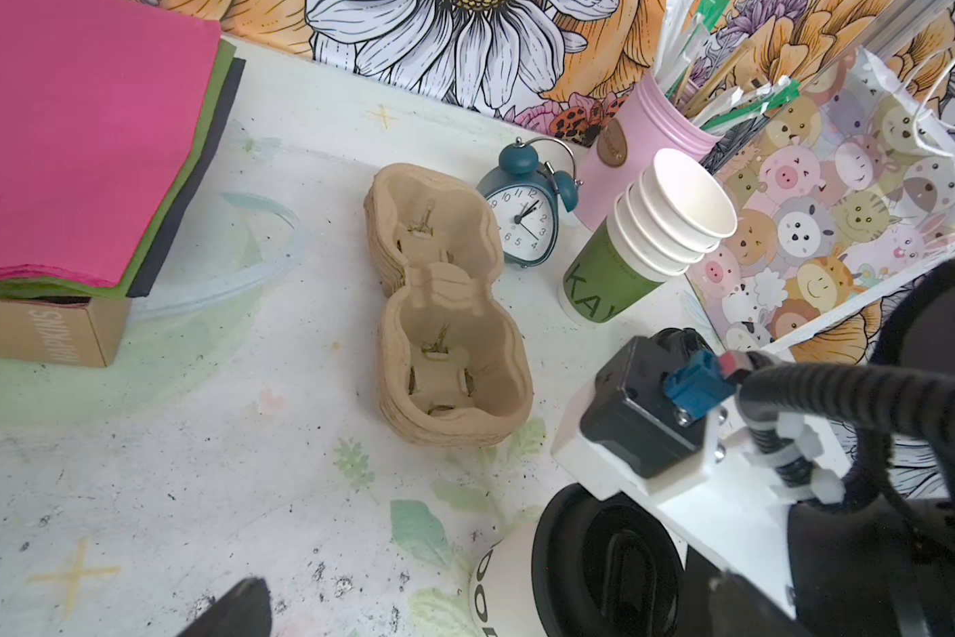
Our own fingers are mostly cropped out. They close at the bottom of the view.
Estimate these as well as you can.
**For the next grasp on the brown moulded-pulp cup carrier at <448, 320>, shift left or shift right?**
left

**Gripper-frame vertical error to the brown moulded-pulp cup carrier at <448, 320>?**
4.6 centimeters down

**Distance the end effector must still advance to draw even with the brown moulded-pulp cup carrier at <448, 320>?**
about 24.2 centimeters

